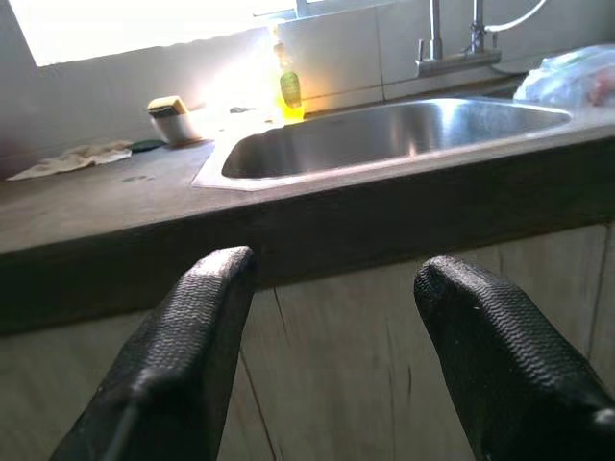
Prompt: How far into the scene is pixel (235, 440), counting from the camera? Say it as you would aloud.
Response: Forty-seven centimetres

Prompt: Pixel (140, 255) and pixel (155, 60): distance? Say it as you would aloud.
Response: Sixty-three centimetres

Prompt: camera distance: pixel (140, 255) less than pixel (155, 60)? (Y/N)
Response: Y

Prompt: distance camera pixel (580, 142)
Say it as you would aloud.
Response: Thirty-four centimetres

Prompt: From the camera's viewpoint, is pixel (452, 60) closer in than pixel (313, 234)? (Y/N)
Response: N

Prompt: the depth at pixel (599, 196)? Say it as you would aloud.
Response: Thirty-six centimetres

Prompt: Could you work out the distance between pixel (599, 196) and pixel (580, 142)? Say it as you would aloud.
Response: Six centimetres

